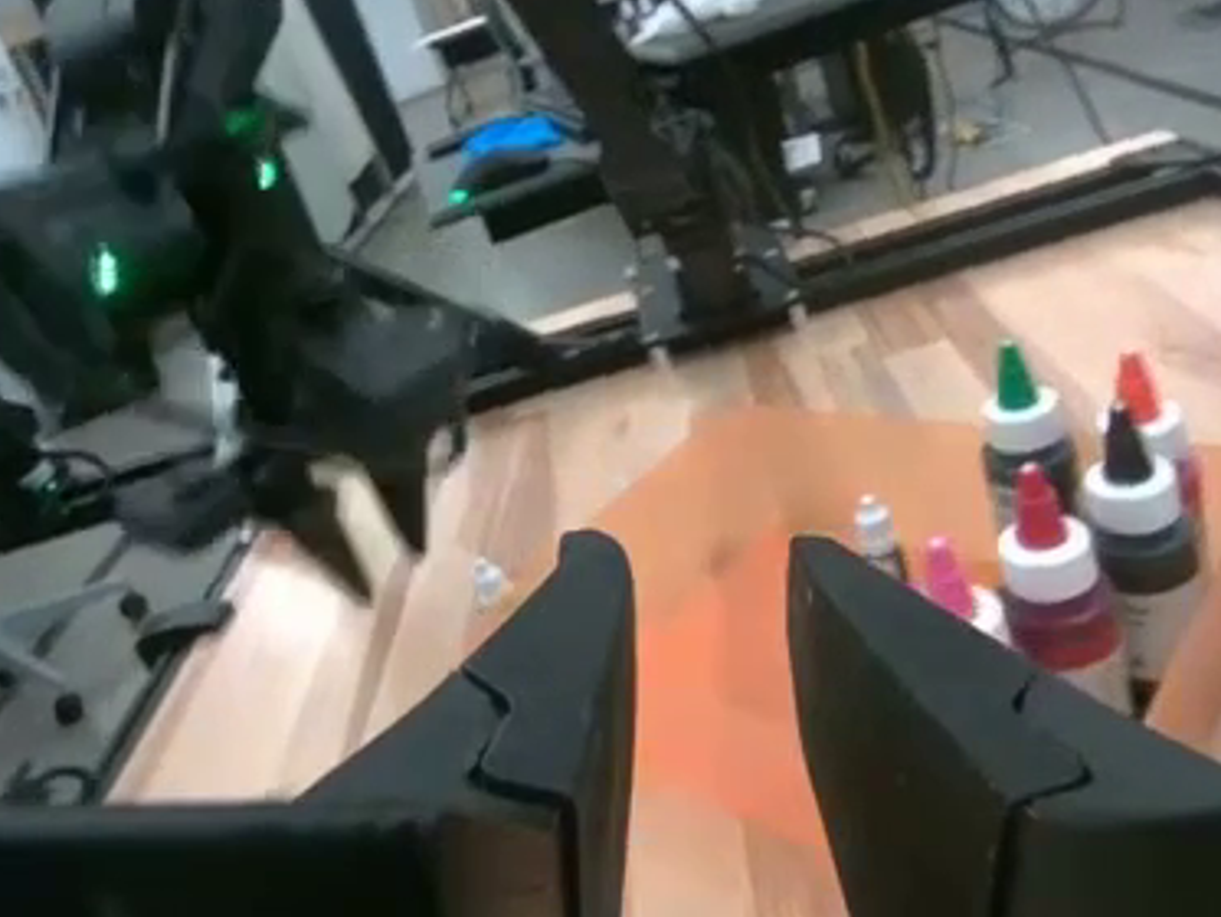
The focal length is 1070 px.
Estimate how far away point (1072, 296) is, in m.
0.686
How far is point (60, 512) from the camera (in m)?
0.876
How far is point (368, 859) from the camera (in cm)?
3.6
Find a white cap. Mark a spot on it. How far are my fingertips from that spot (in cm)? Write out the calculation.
Where the fingertips would meet: at (711, 573), depth ≈ 10.9 cm
White cap: at (1052, 578), depth ≈ 31.1 cm
Forward = object depth − fingertip depth = 31.1 − 10.9 = 20.2 cm
Right of the fingertips ≈ 12.0 cm
Down from the fingertips ≈ 3.6 cm
Straight-line distance = √(forward² + right² + down²) = √(20.2² + 12.0² + 3.6²) = 23.8 cm
